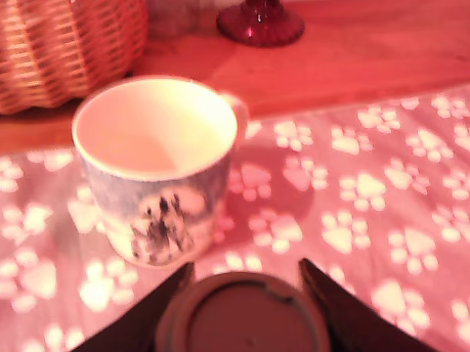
Which way, right or left, should you tell someone standing in front of the camera and facing it to turn so the cup is straight ahead?
(a) right (b) left
-> a
Drag the paw-print cloth located at (415,199) horizontally toward the nearest side edge of the frame. Which of its sides is at the front, left or right?
(a) left (b) right
-> b
